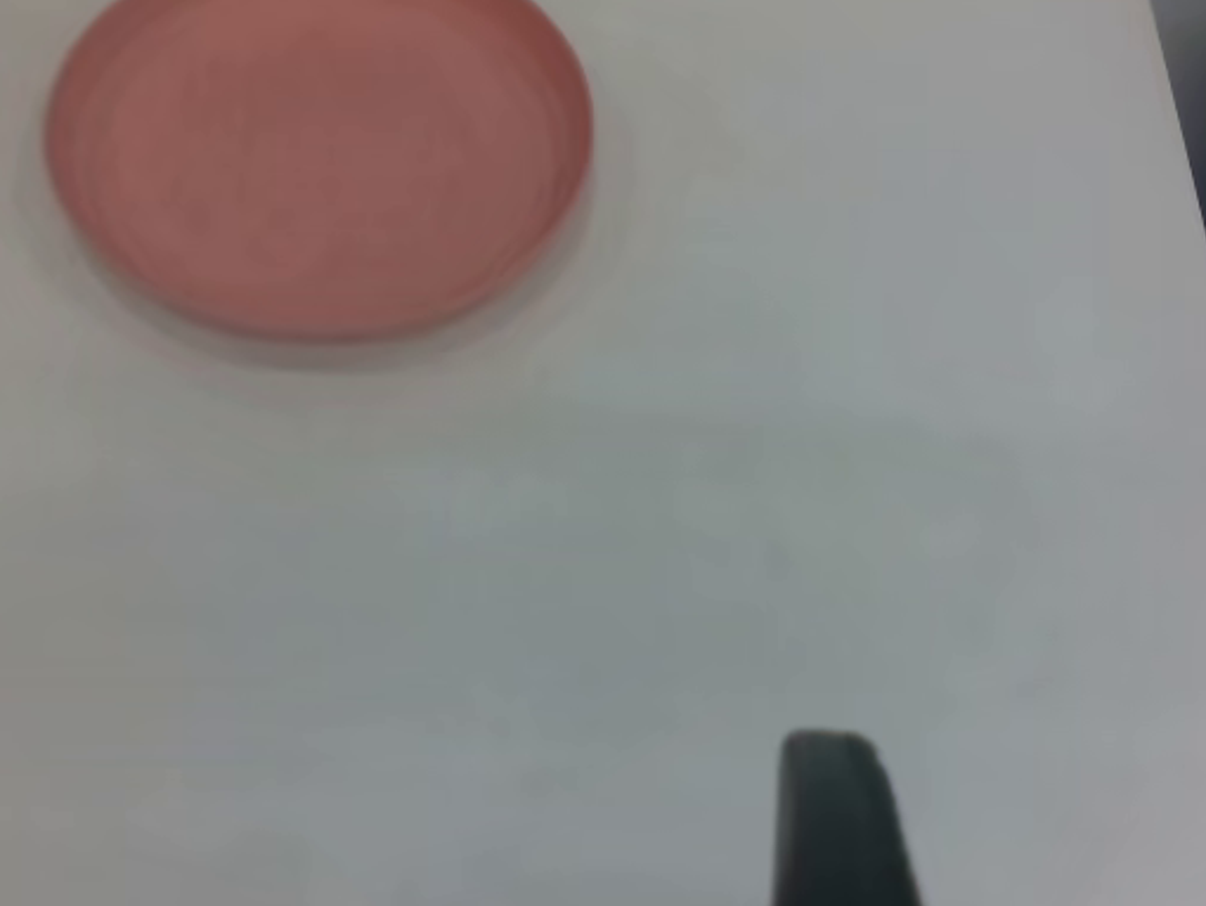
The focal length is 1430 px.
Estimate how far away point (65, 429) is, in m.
0.492
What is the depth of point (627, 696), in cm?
45.3
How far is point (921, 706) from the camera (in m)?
0.457
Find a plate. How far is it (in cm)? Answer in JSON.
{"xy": [320, 131], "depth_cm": 56.6}
